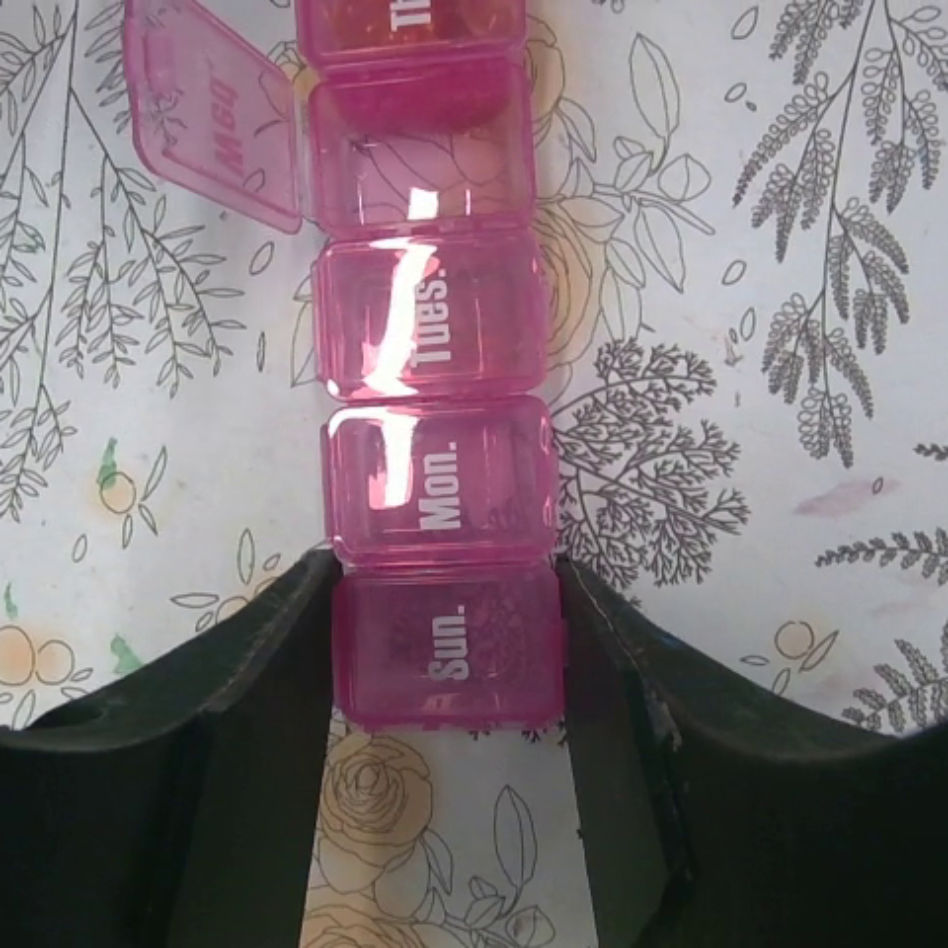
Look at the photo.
Does the ray from the fingers go within 3 centimeters of the open lid at (218, 109)? Write 1 for yes and 0 for no. Answer "not visible" if you can't see it.
Answer: 0
